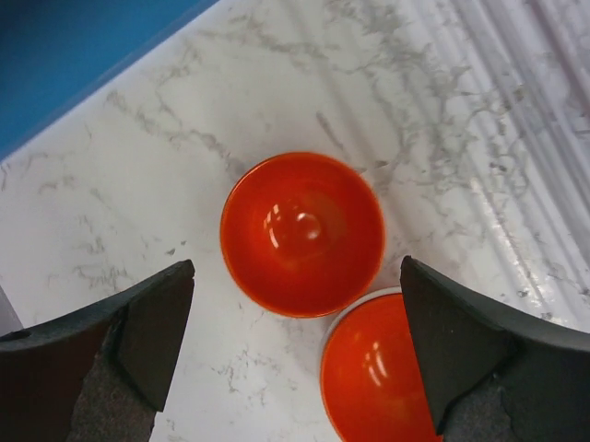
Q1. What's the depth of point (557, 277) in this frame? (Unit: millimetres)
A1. About 273 millimetres from the camera.

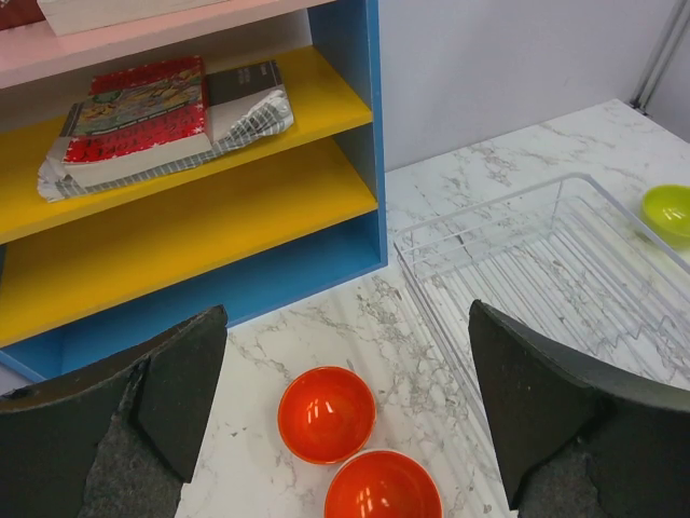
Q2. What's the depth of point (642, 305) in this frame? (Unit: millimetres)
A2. About 590 millimetres from the camera.

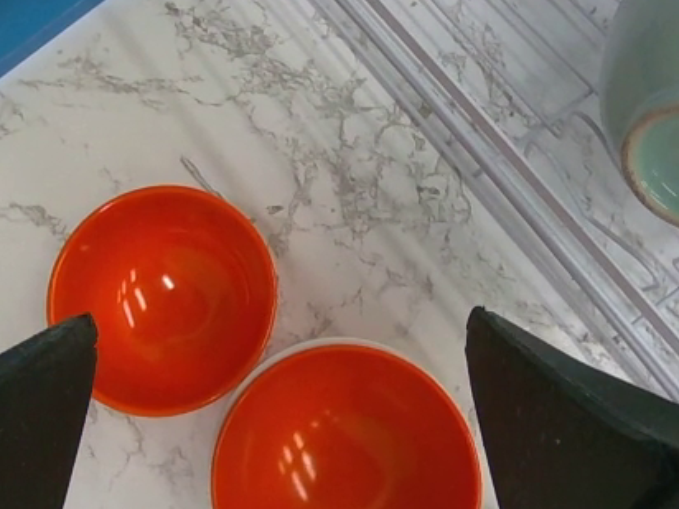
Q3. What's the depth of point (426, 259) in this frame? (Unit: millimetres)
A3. About 363 millimetres from the camera.

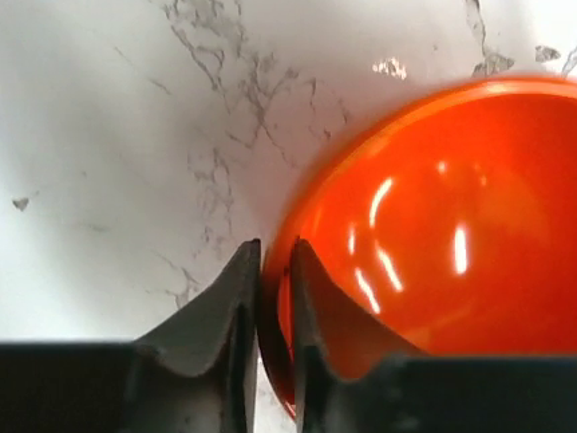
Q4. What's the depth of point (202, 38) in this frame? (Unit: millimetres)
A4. About 157 millimetres from the camera.

